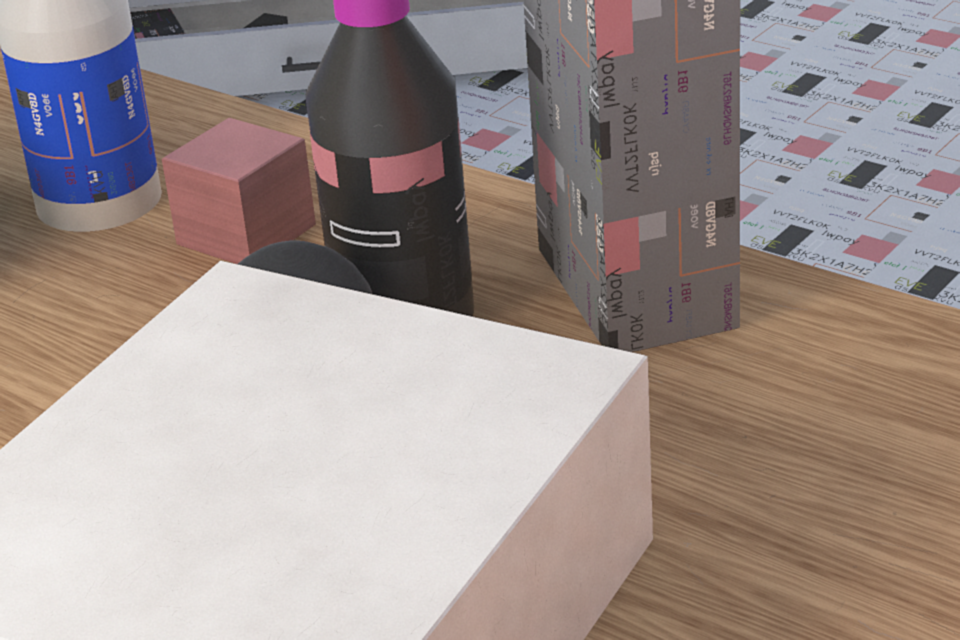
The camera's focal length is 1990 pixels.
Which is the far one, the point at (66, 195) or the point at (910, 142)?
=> Comparing the point at (910, 142) and the point at (66, 195), the more distant object is the point at (910, 142).
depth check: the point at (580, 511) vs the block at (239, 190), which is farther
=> Of the point at (580, 511) and the block at (239, 190), the more distant from the viewpoint is the block at (239, 190).
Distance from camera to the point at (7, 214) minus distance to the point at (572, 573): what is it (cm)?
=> The extra depth of the point at (7, 214) over the point at (572, 573) is 31.2 cm.
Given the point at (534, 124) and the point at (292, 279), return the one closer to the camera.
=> Of the point at (534, 124) and the point at (292, 279), the lower depth value goes to the point at (292, 279).
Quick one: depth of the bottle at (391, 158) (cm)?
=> The bottle at (391, 158) lies at roughly 79.4 cm from the camera.
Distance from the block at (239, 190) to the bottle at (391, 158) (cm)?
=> The block at (239, 190) lies at a distance from the bottle at (391, 158) of about 11.7 cm.
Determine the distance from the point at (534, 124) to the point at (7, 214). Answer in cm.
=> The actual distance between the point at (534, 124) and the point at (7, 214) is close to 27.7 cm.
